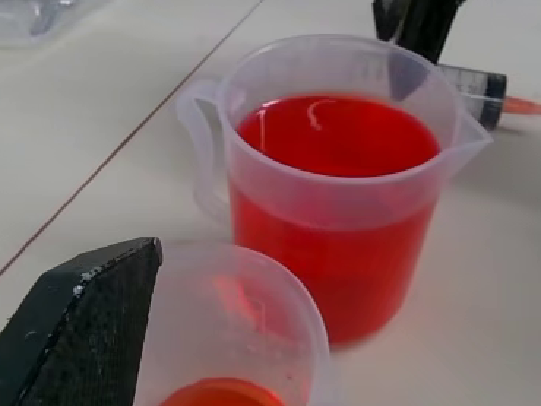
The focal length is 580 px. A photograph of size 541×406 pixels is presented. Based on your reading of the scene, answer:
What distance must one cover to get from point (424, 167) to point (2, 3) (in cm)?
31.7

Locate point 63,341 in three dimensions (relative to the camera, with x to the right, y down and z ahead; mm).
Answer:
(-23, 15, 65)

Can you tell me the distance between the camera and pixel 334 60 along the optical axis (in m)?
0.238

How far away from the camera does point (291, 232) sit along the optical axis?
0.197 metres

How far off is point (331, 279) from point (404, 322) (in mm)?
56

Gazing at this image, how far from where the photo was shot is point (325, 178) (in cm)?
17.7

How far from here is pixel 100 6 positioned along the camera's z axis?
0.426 m

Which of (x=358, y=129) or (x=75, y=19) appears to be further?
(x=75, y=19)

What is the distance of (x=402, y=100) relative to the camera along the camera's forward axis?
0.233 m

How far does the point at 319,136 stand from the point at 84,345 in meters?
0.187

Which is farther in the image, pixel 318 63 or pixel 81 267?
pixel 318 63

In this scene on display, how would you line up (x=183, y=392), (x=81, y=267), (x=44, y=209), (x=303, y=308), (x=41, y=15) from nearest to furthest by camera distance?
(x=81, y=267), (x=303, y=308), (x=183, y=392), (x=44, y=209), (x=41, y=15)

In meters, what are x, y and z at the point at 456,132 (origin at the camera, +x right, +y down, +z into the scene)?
(0.068, -0.026, 0.209)

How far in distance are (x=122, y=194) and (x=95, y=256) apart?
0.718 ft

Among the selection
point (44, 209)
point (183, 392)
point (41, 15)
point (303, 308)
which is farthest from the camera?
point (41, 15)

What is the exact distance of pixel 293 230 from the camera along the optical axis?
0.641ft

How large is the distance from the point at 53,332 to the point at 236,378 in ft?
0.511

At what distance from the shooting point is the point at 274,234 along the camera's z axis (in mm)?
201

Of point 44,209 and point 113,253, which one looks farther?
point 44,209

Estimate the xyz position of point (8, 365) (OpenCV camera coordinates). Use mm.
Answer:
(-27, 17, 62)

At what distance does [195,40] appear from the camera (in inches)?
15.86

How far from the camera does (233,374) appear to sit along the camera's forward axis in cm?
21.0
